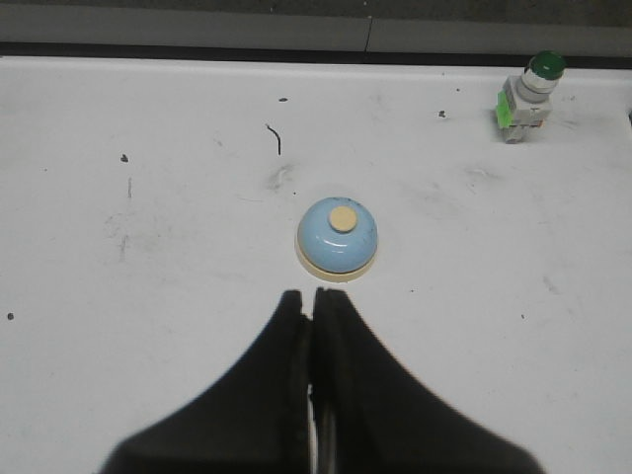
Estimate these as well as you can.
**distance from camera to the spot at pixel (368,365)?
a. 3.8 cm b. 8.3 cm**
b. 8.3 cm

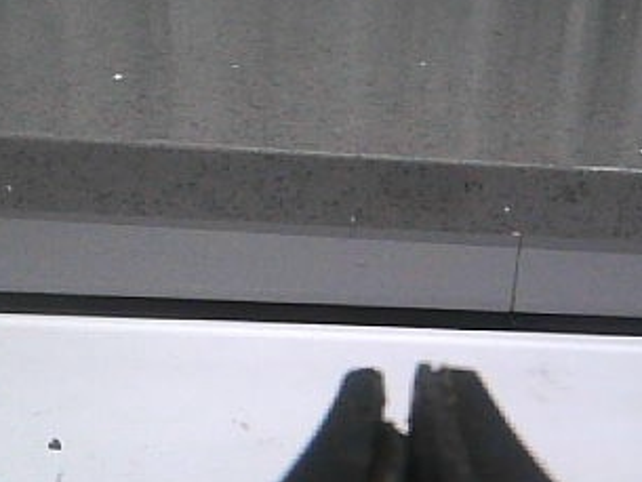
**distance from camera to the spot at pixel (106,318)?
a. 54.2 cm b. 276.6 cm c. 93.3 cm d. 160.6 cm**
a. 54.2 cm

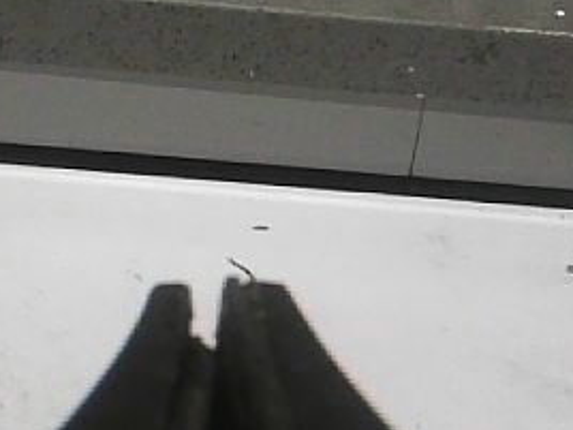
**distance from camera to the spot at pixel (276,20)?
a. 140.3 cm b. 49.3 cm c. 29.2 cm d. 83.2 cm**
b. 49.3 cm

